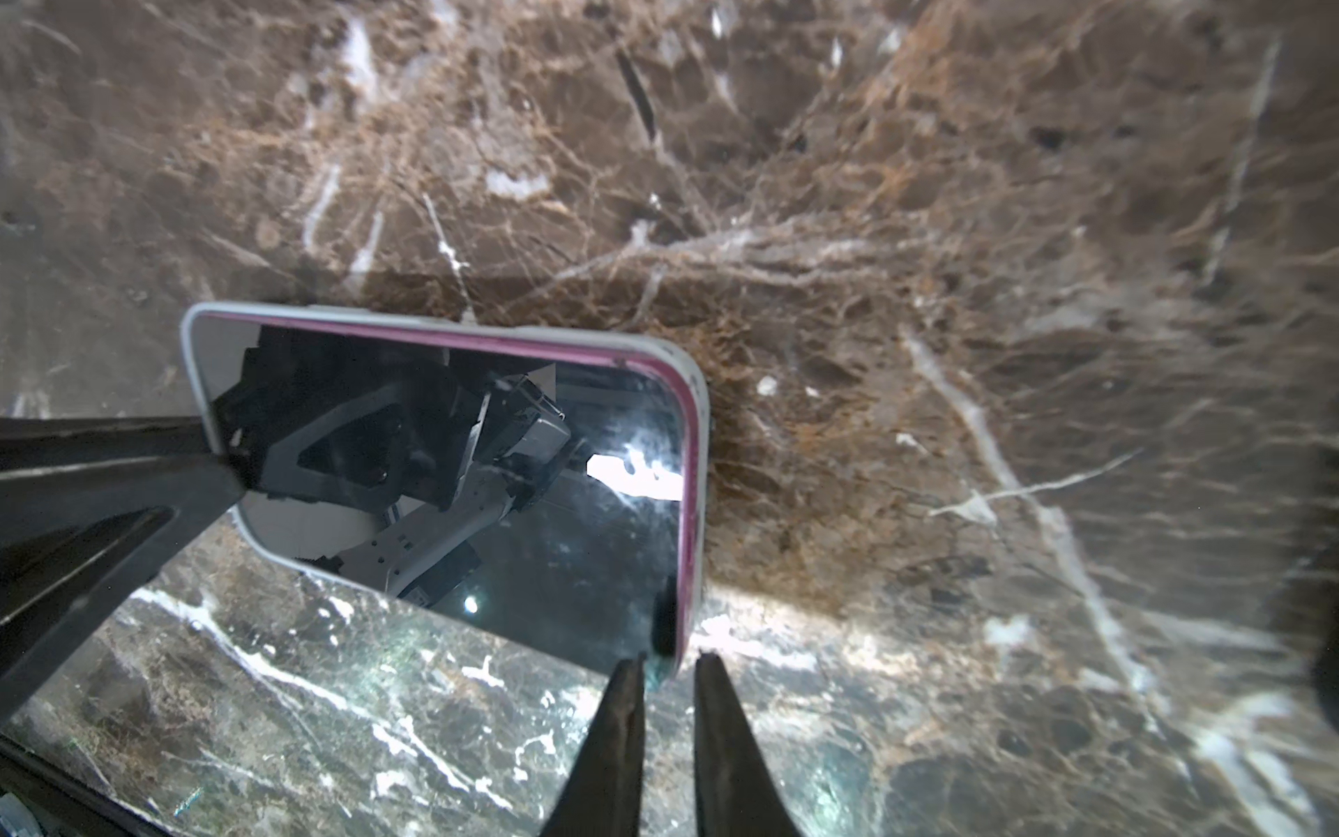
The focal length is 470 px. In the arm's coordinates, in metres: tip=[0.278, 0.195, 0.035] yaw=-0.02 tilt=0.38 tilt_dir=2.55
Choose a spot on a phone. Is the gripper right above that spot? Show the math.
Phone: pixel (471, 469)
Going straight down, the gripper lands at: (677, 651)
Offset right in the image ≈ -0.050 m
Offset up in the image ≈ 0.034 m
Image right, in the arm's axes = (cos(yaw), sin(yaw)) = (cos(-0.02), sin(-0.02)) = (1.000, -0.020)
Image up, in the arm's axes = (-sin(yaw), cos(yaw)) = (0.020, 1.000)
Move = offset right × image right + offset up × image up = -0.050 × (1.000, -0.020) + 0.034 × (0.020, 1.000) = (-0.049, 0.035) m
Target = tip + move = (0.278, 0.195) + (-0.049, 0.035) = (0.229, 0.230) m
Distance to move = √((-0.049)² + 0.035²) = 0.060 m
Lined up (within 0.02 m)? 0.060 ≥ 0.02, so no
